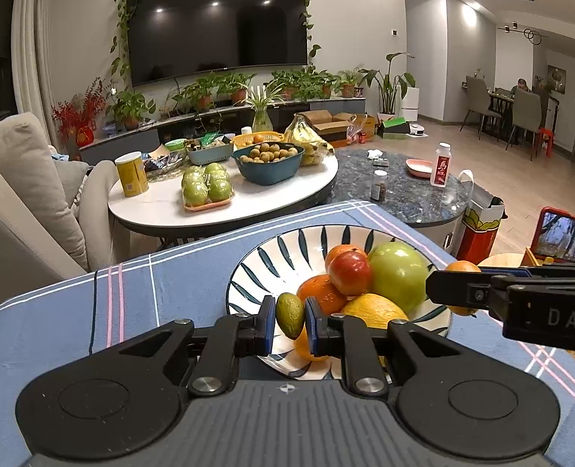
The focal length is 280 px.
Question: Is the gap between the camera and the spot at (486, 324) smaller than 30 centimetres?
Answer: yes

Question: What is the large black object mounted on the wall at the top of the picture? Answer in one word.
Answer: Television

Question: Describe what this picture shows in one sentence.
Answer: A black gripper holds a small green fruit above a striped plate of fruit on a blue cloth, with a living area full of plants in the background.

